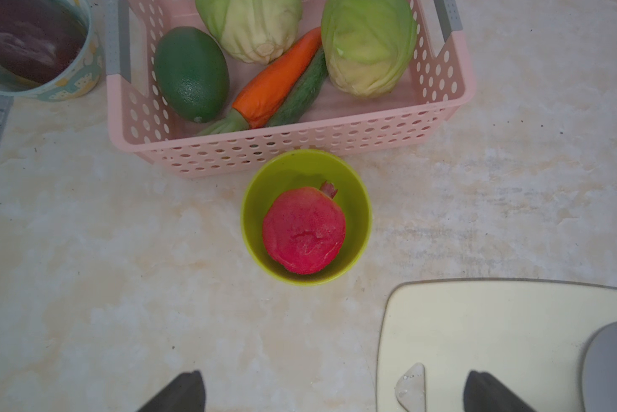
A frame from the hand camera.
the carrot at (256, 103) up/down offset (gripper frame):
up: 6cm
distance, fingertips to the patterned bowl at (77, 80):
34cm
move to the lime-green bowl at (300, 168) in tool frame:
left: 2cm, then up: 1cm, then forward: 19cm
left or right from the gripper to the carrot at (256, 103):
left
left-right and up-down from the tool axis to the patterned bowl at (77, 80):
left: 23cm, then up: 8cm
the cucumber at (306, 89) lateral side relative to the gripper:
left
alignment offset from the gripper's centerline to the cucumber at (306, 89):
left: 2cm, then up: 7cm
